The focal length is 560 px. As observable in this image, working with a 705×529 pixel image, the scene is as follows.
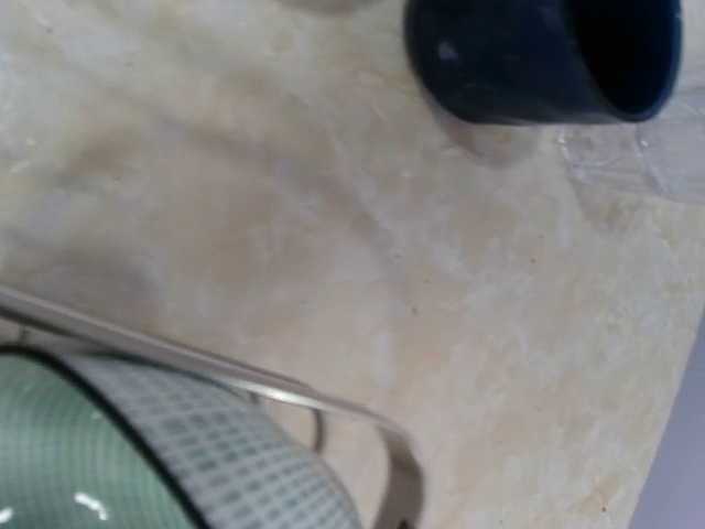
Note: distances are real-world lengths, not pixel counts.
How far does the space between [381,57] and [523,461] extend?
240 mm

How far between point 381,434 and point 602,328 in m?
0.177

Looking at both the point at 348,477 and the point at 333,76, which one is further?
the point at 348,477

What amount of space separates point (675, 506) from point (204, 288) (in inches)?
18.50

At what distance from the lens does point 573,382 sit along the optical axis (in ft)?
1.096

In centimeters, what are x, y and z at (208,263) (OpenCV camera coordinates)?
(-5.0, 0.0, 20.2)

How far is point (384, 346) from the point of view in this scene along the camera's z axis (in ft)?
0.818

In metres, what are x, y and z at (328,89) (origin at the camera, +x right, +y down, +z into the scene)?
(-0.007, -0.070, 0.219)

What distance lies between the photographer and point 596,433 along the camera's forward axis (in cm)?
35.9

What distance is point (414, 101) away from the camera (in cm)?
24.2

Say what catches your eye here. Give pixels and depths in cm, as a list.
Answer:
- navy mug (541, 56): 17.8 cm

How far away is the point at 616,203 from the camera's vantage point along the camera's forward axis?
336mm

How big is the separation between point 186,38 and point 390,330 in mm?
147

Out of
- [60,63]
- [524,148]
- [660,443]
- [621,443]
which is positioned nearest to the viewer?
[60,63]

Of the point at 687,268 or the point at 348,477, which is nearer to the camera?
the point at 348,477

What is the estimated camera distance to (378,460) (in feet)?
0.840

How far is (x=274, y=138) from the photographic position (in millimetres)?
209

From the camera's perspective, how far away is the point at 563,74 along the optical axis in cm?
17.6
